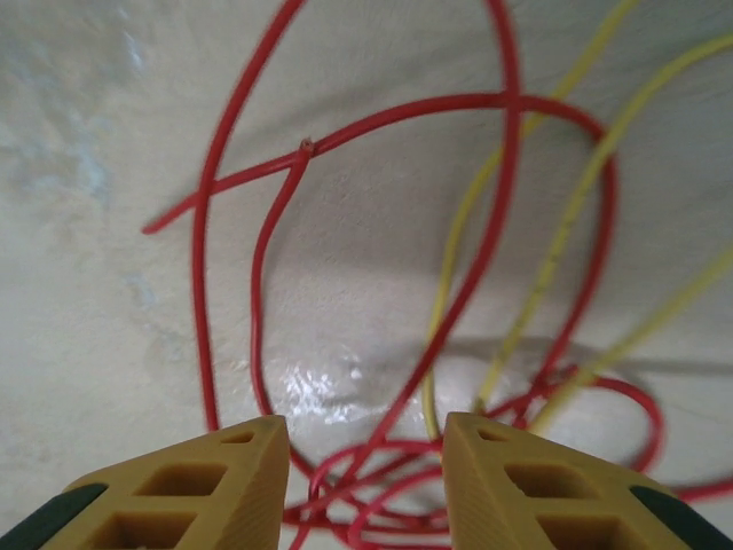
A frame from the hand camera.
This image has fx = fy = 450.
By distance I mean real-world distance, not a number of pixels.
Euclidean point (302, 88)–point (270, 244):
2 in
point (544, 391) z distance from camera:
5 in
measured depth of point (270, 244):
6 in
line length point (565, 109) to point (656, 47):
1 in
